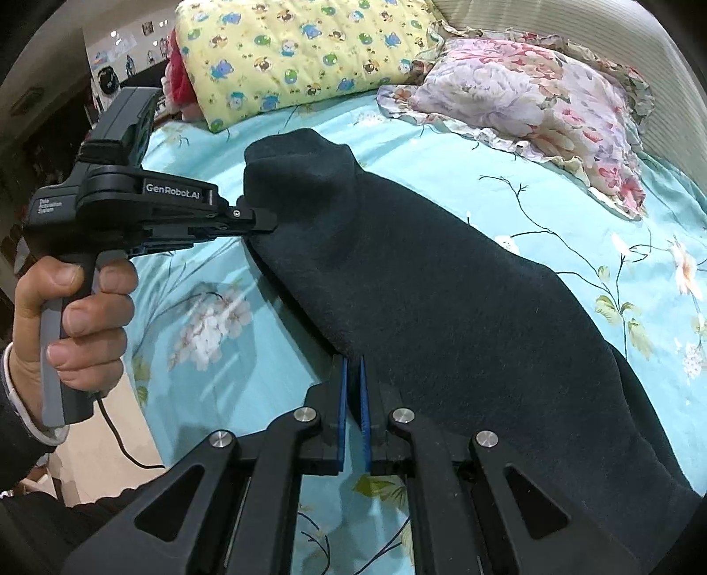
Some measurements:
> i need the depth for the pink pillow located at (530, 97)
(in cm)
25.4 cm
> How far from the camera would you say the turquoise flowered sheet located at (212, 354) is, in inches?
7.0 in
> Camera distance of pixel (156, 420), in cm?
14.8 cm
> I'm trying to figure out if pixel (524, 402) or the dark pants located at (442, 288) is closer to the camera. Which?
pixel (524, 402)
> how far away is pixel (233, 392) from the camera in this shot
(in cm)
16.1 cm
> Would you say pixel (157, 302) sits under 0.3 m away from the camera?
yes
